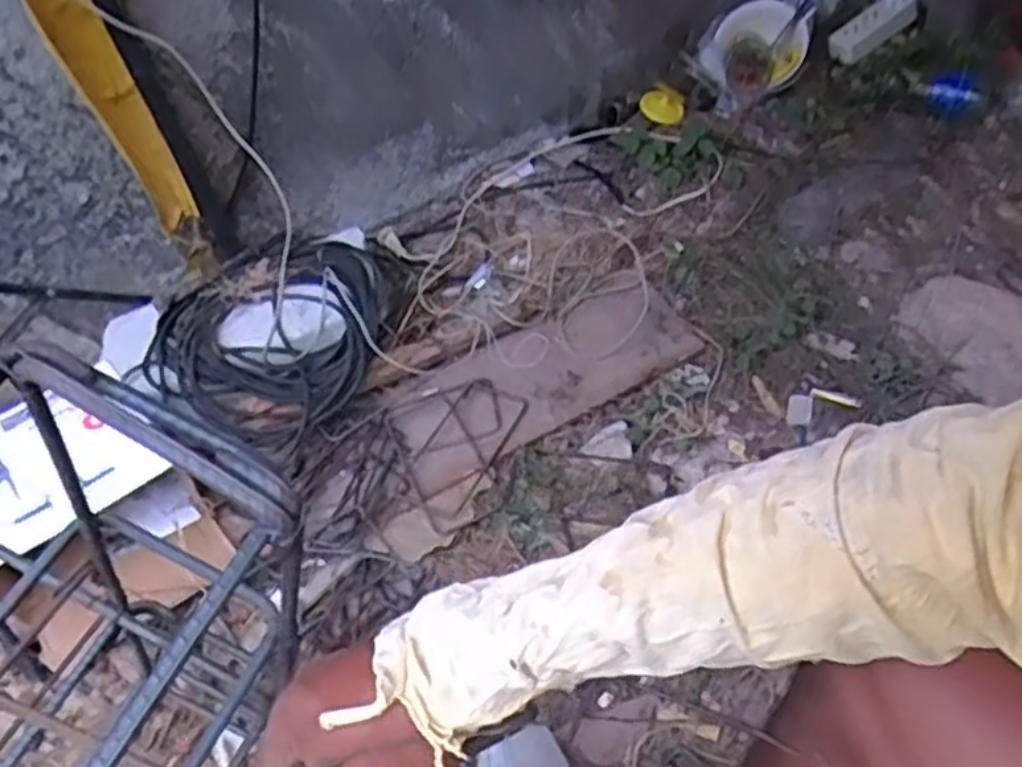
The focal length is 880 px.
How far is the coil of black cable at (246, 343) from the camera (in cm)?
119.9
